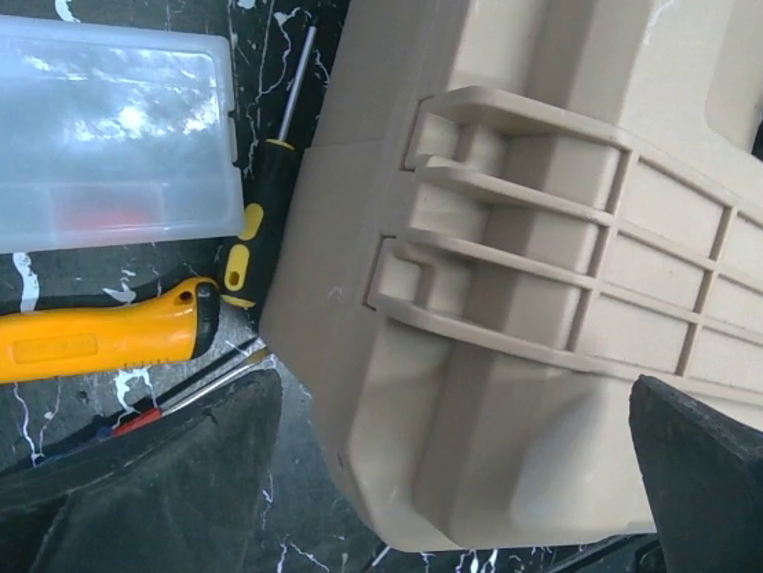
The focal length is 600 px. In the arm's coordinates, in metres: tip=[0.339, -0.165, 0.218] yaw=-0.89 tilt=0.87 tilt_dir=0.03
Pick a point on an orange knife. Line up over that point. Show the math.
Orange knife: pixel (61, 342)
Spot straight below the gripper: (427, 373)
Error right in the picture ≈ -0.078 m
Error up in the picture ≈ -0.017 m (measured parallel to the ground, though from here the point appears above the landing spot)
Picture right, in the arm's axes = (cos(yaw), sin(yaw)) = (cos(-0.89), sin(-0.89)) = (0.629, -0.777)
Picture up, in the arm's axes = (-sin(yaw), cos(yaw)) = (0.777, 0.629)
Move = error right · picture right + error up · picture up = -0.078 · (0.629, -0.777) + (-0.017) · (0.777, 0.629) = (-0.062, 0.050) m
Target = tip + move = (0.339, -0.165) + (-0.062, 0.050) = (0.277, -0.115) m
Distance to move = √((-0.062)² + 0.050²) = 0.080 m
Lined up before moving (within 0.02 m)? 0.080 ≥ 0.02, so no
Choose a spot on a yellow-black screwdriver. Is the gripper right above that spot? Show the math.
Yellow-black screwdriver: pixel (251, 261)
Spot straight below the gripper: (427, 373)
Error right in the picture ≈ 0.004 m
Error up in the picture ≈ 0.012 m
Picture right, in the arm's axes = (cos(yaw), sin(yaw)) = (cos(-0.89), sin(-0.89)) = (0.629, -0.777)
Picture up, in the arm's axes = (-sin(yaw), cos(yaw)) = (0.777, 0.629)
Move = error right · picture right + error up · picture up = 0.004 · (0.629, -0.777) + 0.012 · (0.777, 0.629) = (0.012, 0.004) m
Target = tip + move = (0.339, -0.165) + (0.012, 0.004) = (0.351, -0.161) m
Distance to move = √(0.012² + 0.004²) = 0.013 m
Lined up (within 0.02 m)? 0.013 < 0.02, so yes
